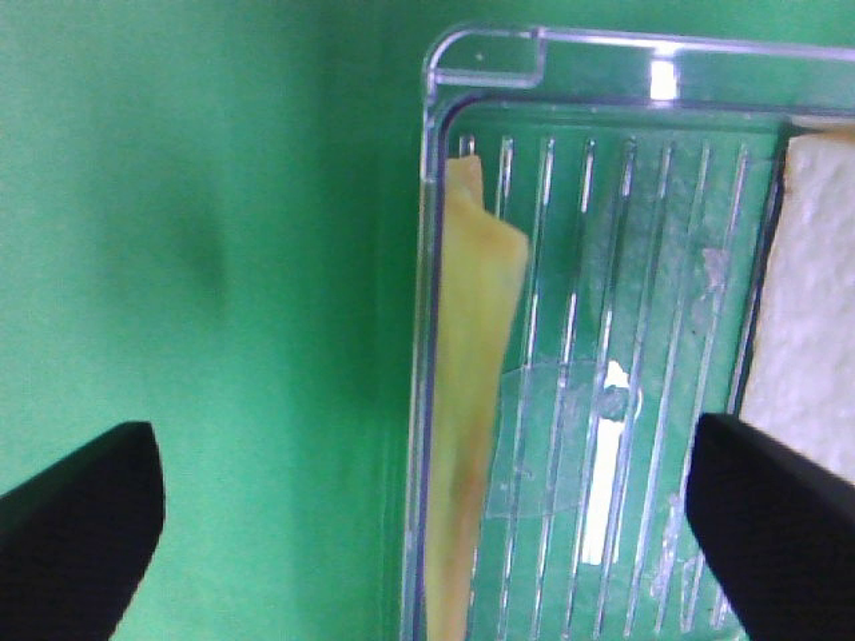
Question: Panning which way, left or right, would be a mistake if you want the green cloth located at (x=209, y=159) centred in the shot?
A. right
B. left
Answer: A

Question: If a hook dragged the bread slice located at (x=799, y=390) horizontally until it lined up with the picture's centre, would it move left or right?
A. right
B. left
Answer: B

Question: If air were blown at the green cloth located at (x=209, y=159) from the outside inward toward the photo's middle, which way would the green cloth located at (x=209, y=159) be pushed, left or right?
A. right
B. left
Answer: A

